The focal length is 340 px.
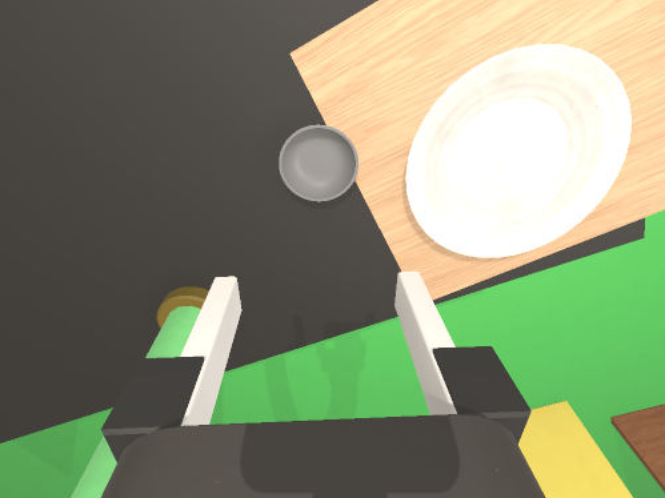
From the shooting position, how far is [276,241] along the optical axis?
41.2cm

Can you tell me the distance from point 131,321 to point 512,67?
548 mm

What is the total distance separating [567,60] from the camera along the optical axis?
29.5 cm

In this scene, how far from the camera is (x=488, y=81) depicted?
1.005 feet

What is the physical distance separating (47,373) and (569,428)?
215.1cm

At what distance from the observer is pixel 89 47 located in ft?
0.954

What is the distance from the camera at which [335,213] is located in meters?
0.394

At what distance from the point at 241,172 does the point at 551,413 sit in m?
2.146

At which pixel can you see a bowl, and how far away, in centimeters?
(319, 163), 35.5 centimeters

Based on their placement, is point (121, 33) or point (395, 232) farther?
point (395, 232)

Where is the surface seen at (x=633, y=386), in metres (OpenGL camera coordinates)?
(1.556, -0.695, -1.828)

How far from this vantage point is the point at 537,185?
1.243ft

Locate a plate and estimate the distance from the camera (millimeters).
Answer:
(519, 151), 356 millimeters

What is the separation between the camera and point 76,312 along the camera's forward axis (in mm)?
462

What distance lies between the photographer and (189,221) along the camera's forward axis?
393 mm

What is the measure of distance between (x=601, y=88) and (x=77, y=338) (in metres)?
0.702

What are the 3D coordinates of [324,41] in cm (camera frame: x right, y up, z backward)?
(-0.8, 19.4, -29.5)
